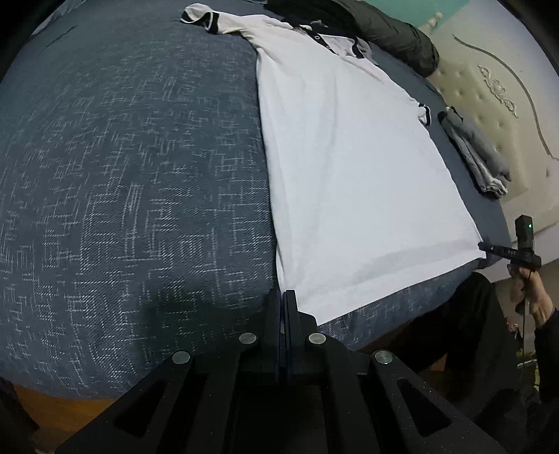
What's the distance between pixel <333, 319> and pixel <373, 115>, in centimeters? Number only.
32.0
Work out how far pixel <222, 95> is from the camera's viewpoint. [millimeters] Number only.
181
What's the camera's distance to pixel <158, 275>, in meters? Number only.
0.114
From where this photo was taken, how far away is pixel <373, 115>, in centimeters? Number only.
29.1
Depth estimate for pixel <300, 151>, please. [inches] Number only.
7.5
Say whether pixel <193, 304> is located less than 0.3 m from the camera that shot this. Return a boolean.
true
